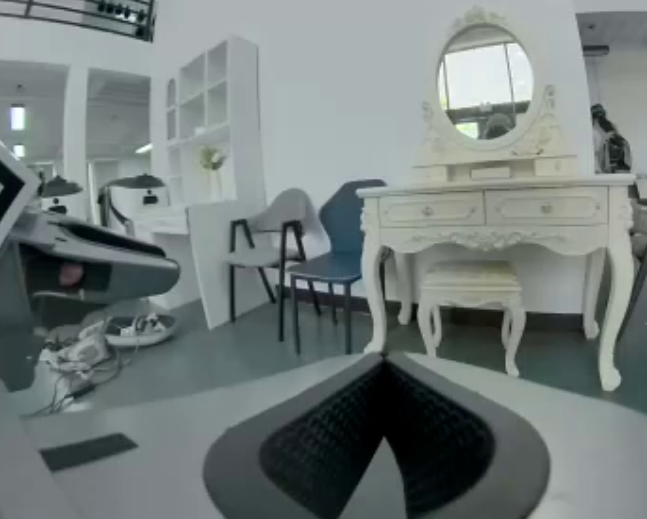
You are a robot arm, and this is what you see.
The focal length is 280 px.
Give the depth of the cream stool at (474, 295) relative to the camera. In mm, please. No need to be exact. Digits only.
879
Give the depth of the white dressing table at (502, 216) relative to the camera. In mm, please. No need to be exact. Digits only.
769
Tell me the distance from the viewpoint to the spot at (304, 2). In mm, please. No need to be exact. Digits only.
1318
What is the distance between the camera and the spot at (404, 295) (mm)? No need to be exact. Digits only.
1419
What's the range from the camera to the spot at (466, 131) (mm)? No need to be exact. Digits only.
1055
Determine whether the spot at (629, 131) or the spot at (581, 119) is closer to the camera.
spot at (581, 119)
